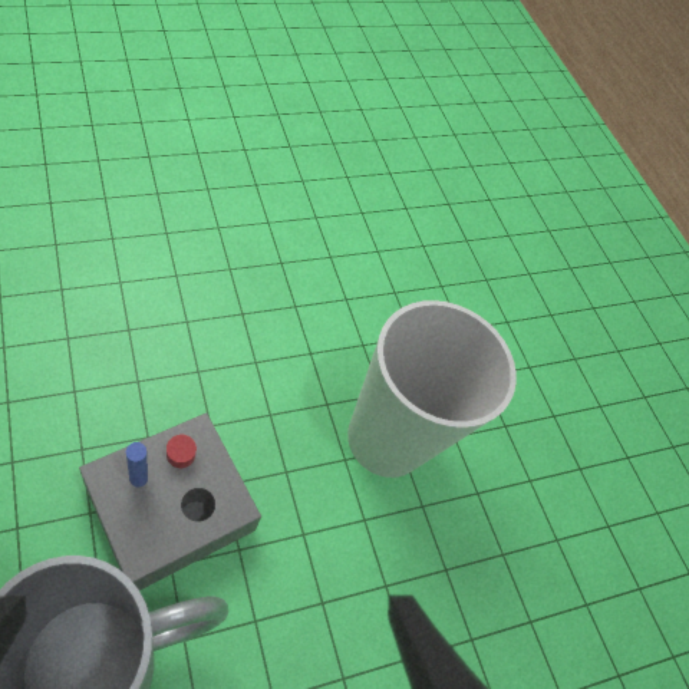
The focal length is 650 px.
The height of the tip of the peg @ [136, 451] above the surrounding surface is 1.6 in.
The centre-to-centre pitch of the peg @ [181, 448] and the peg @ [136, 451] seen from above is 1.1 in.
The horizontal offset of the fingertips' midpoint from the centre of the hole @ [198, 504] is 3.3 in.
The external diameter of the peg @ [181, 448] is 0.7 in.
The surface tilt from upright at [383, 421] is 6 deg.
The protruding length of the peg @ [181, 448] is 0.4 in.
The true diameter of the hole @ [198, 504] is 0.8 in.
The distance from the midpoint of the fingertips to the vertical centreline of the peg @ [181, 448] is 4.4 in.
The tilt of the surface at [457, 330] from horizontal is 84 deg.
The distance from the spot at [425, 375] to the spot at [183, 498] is 6.5 in.
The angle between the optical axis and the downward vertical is 34 deg.
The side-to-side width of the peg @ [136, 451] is 0.4 in.
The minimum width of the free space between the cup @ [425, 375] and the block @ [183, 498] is 3.0 in.
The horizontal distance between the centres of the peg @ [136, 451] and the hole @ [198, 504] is 1.4 in.
